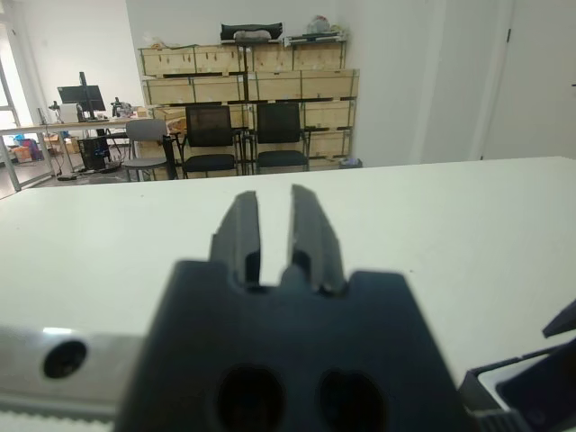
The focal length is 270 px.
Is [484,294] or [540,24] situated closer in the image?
[484,294]

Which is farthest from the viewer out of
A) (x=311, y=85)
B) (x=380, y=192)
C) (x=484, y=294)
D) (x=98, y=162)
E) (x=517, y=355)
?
(x=98, y=162)

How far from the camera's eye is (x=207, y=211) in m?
0.491

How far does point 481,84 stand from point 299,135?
139.4cm

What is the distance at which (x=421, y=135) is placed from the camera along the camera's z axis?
88.83 inches

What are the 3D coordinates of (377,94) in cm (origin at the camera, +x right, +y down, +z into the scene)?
(97.3, -114.1, 245.2)

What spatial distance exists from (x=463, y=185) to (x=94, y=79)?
4303mm

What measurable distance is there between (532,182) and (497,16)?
6.350 feet

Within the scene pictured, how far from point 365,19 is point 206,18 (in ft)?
4.954

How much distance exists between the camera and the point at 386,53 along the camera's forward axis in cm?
230.6

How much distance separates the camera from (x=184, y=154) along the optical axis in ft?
7.957

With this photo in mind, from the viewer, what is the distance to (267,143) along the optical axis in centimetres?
247.8

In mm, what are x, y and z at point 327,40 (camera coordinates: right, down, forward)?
(523, -1682, 2525)

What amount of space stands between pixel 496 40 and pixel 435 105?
1.735 ft

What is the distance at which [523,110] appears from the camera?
5.369 ft

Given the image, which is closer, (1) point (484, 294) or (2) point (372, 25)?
(1) point (484, 294)

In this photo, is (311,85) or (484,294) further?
(311,85)

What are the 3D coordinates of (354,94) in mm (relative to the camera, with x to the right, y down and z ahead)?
(803, -1211, 2603)

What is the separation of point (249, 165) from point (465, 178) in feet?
6.807

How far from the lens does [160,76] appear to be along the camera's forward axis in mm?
2375

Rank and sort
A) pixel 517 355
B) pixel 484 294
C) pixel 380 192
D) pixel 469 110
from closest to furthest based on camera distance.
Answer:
pixel 517 355
pixel 484 294
pixel 380 192
pixel 469 110

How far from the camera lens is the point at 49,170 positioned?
325.3 cm

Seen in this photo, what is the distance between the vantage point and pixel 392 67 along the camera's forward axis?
7.527 ft
